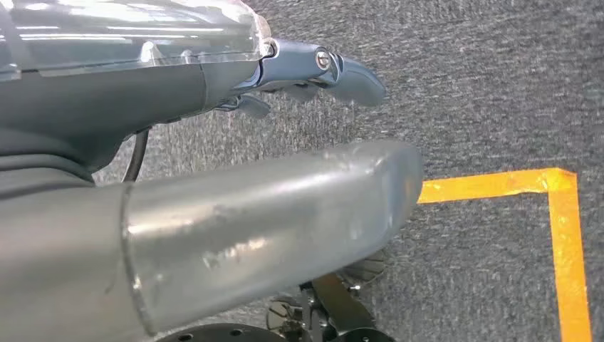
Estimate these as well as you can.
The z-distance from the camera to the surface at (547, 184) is 51 centimeters.
